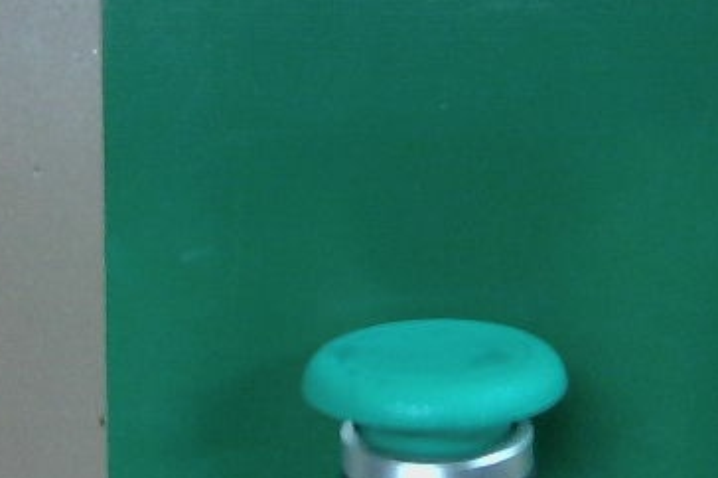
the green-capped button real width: 23 mm.
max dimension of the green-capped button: 43 mm.
